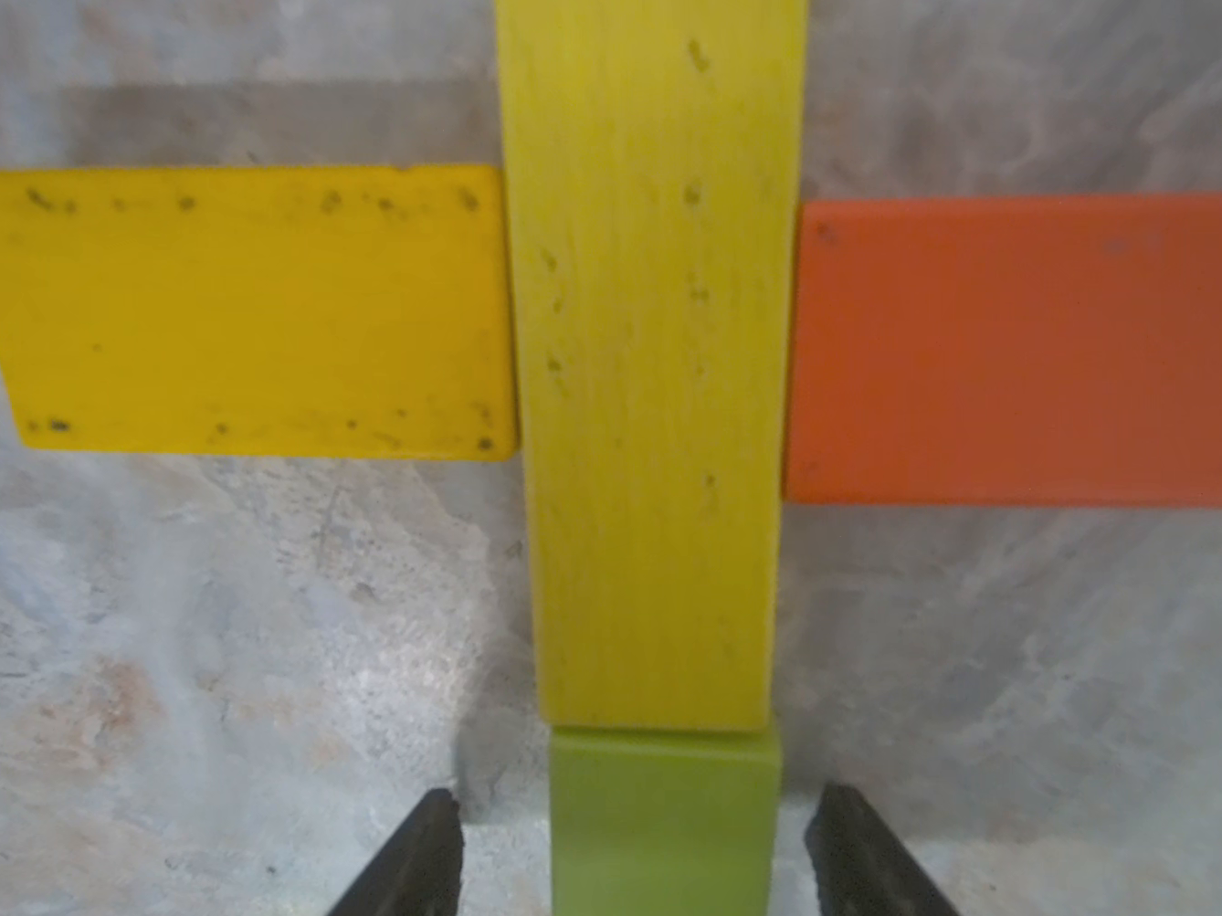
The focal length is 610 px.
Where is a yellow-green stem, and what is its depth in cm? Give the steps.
Position in the image: (665, 852)
Endpoints: (553, 853), (772, 853)
Apparent size = 772 − 553 = 219 px
True size ≈ 2.8 cm
Depth = focal length × true size ÷ apparent size = 610 × 2.8 ÷ 219 = 7.8 cm
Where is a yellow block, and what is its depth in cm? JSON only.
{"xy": [243, 310], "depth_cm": 6.8}
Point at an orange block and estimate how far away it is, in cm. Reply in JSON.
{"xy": [1107, 347], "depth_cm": 6.2}
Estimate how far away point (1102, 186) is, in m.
0.071
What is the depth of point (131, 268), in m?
0.067
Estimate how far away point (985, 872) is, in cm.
9.8
